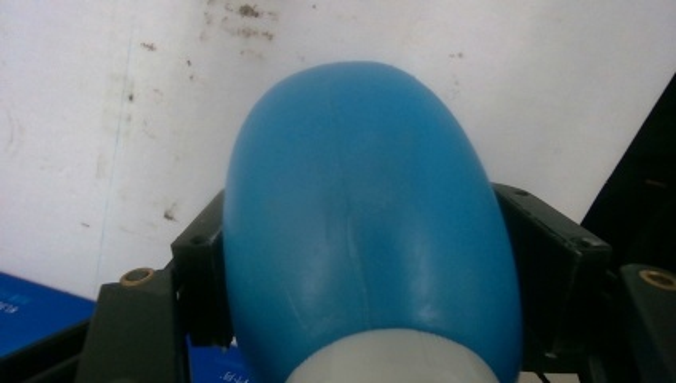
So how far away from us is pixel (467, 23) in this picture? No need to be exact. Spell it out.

Nineteen centimetres

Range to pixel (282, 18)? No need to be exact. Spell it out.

Nineteen centimetres

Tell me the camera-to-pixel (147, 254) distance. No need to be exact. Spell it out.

Twenty-four centimetres

